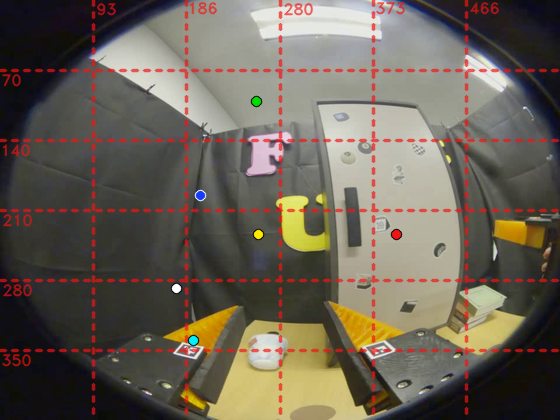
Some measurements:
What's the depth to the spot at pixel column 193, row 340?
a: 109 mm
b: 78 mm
b

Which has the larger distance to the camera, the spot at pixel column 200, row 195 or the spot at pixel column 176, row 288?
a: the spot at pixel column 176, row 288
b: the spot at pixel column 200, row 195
b

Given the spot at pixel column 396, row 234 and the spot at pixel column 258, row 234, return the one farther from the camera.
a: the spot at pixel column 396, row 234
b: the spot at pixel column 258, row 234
b

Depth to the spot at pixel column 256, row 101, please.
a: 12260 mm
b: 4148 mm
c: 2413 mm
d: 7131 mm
c

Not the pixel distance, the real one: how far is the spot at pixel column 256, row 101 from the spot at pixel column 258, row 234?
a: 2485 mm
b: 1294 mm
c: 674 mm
a

